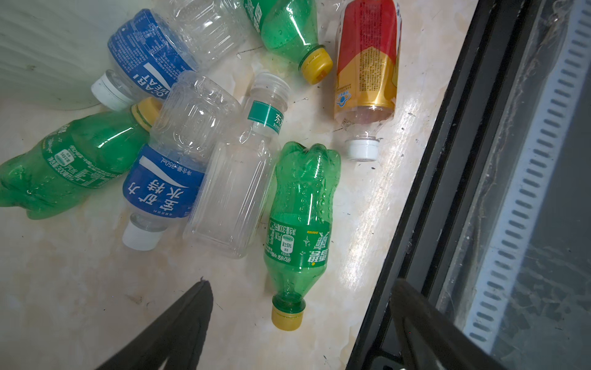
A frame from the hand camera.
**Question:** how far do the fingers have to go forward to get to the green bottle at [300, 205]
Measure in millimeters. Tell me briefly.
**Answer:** The green bottle at [300, 205]: 85 mm.

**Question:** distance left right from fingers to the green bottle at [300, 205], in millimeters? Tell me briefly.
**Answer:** Maybe 3 mm to the right.

